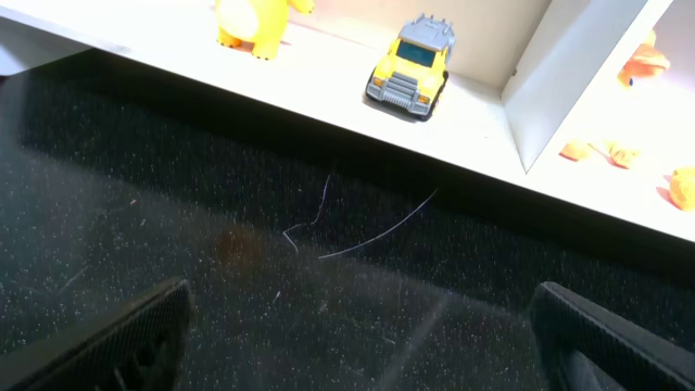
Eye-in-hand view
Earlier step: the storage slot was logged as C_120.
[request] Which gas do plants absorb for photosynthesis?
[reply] Carbon dioxide
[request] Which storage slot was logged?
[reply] C_120
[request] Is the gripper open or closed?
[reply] The gripper is open, with its two fingers spread apart.
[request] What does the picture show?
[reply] A gripper's two dark fingers over a speckled black surface, facing a white shelf that holds a yellow and grey toy truck and other yellow and orange toys.
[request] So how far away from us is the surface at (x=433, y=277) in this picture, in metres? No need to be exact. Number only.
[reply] 0.30
